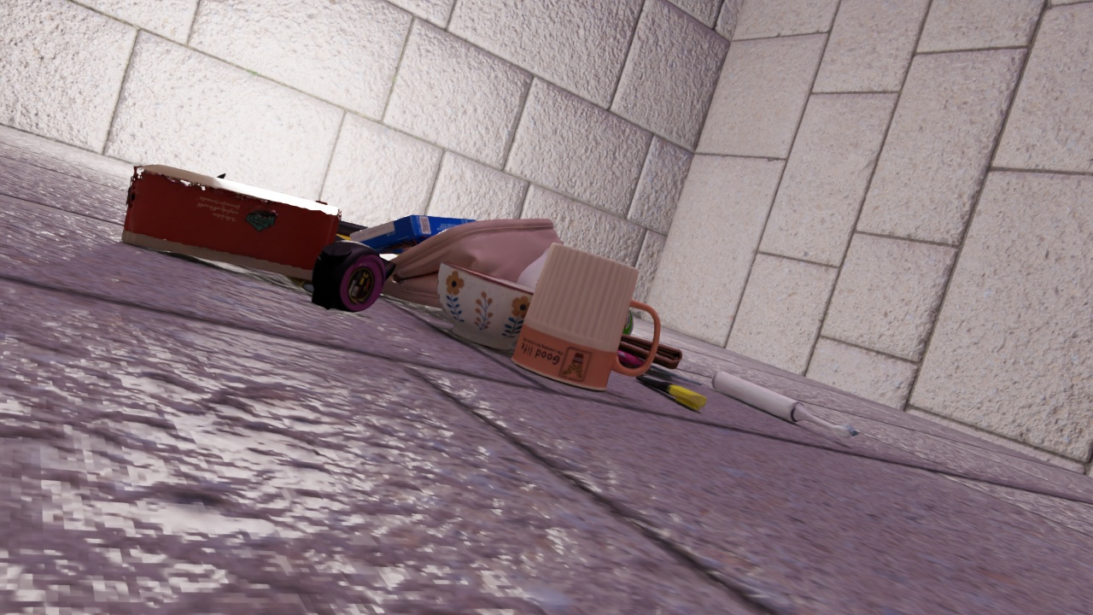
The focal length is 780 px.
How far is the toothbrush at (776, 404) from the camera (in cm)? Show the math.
Edges: (712, 378), (853, 436)
Real span parallel to the image plane: about 18.2 cm
Span in the image = sqrt((853 - 712)^2 + (436 - 378)^2) = 152 px
Distance = focal length * real span / span in the image = 780 * 18.2 / 152 = 93.4 cm
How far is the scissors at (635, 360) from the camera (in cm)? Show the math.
Edges: (619, 351), (699, 384)
Real span parallel to the image plane: about 10.8 cm
Span in the image = sqrt((699 - 619)^2 + (384 - 351)^2) = 87 px
Distance = focal length * real span / span in the image = 780 * 10.8 / 87 = 96.8 cm
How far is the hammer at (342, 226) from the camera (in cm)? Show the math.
Edges: (216, 176), (399, 252)
Real span parallel to the image plane: about 26.7 cm
Span in the image = sqrt((399 - 216)^2 + (252 - 176)^2) = 198 px
Distance = focal length * real span / span in the image = 780 * 26.7 / 198 = 105.2 cm
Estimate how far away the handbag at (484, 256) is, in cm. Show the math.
Edges: (382, 292), (557, 233)
Real span parallel to the image plane: about 21.9 cm
Span in the image = sqrt((557 - 382)^2 + (292 - 233)^2) = 185 px
Distance = focal length * real span / span in the image = 780 * 21.9 / 185 = 92.3 cm
